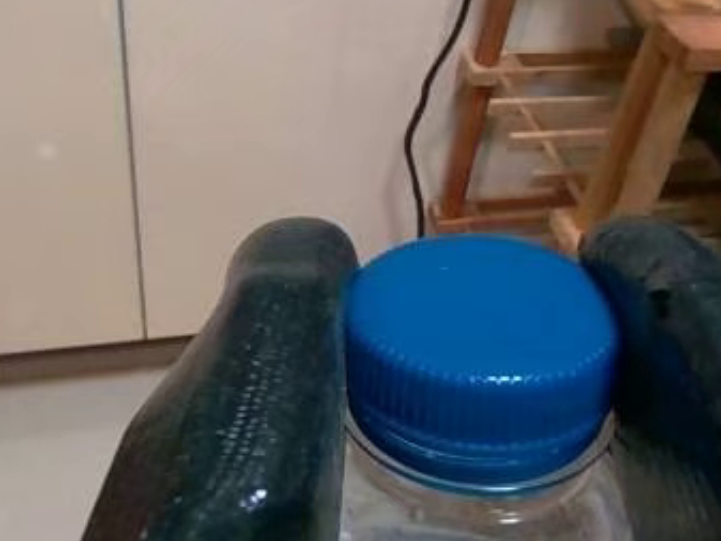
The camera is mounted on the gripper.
The distance from the camera to the point at 135,319 comes out to 0.91 m.
The distance from the camera to the blue cap located at 482,351 comes out to 0.08 m.
The distance from the camera to the point at 9,150 comes out to 0.73 m.
The distance from the camera to the point at 274,447 comes out to 0.06 m.
The distance from the camera to the point at 461,41 comes out to 0.73 m.
The distance from the camera to the point at 351,107 comes out to 0.76 m.
The point at 589,65 and the point at 600,199 differ in depth, and the closer of them is the point at 600,199.
